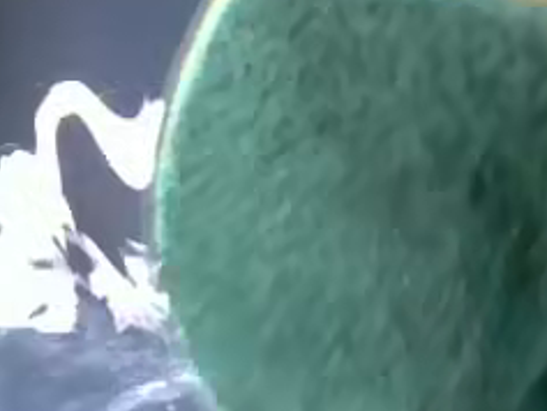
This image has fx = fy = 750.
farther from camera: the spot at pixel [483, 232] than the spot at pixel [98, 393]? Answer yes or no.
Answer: No
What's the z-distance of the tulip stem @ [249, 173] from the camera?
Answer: Not found
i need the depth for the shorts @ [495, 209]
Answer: Not in this picture
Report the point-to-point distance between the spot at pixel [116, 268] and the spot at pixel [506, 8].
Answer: 59 mm
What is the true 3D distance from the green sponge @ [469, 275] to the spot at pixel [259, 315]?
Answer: 27 mm
